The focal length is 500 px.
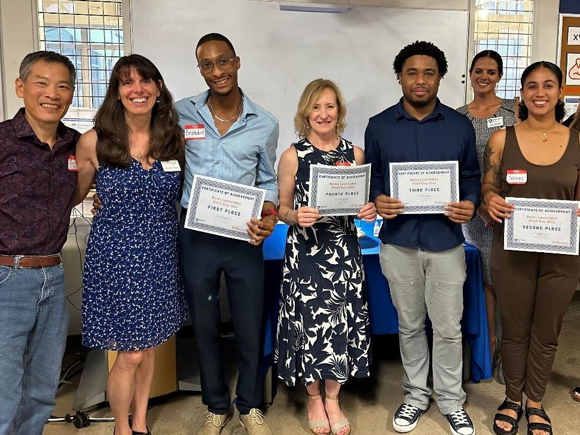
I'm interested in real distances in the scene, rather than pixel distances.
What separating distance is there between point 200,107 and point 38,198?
808 mm

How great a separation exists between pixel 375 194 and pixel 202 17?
197cm

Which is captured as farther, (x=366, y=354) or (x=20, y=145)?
(x=366, y=354)

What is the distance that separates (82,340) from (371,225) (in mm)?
2046

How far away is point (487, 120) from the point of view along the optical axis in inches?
117

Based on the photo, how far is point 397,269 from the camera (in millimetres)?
2359

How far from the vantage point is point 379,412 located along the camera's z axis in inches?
105

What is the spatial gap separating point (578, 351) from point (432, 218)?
2.03 meters

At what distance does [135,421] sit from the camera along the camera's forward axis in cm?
229

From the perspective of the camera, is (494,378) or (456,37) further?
(456,37)

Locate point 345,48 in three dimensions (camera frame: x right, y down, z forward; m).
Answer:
(0.41, -1.25, 3.73)

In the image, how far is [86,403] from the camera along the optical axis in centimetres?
268

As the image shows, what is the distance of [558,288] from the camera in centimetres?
224

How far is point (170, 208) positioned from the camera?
207 centimetres

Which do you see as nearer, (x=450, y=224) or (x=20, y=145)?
(x=20, y=145)

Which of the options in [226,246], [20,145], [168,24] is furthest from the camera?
[168,24]

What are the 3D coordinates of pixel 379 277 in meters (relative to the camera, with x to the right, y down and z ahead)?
(0.49, 0.33, 2.75)

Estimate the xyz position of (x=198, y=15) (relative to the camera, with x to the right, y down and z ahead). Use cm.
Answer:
(-63, -139, 347)

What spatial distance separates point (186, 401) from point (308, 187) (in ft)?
4.81

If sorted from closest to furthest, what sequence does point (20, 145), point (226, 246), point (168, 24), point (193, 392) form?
point (20, 145) → point (226, 246) → point (193, 392) → point (168, 24)

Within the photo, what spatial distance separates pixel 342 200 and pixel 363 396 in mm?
1287

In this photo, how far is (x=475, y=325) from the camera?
8.93 feet

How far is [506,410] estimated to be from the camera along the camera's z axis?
2.47 metres
